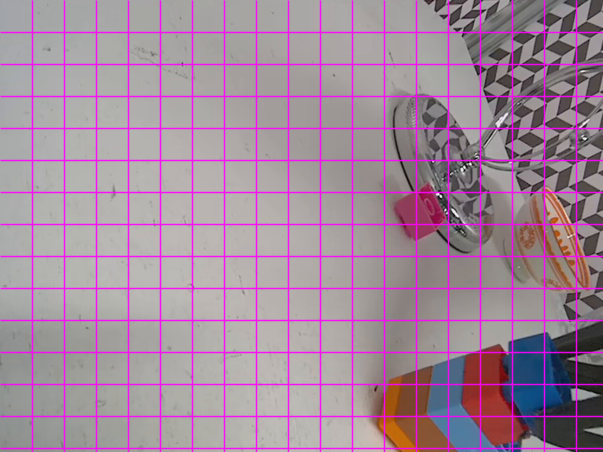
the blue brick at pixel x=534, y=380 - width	28 mm.
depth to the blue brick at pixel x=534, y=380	231 mm.
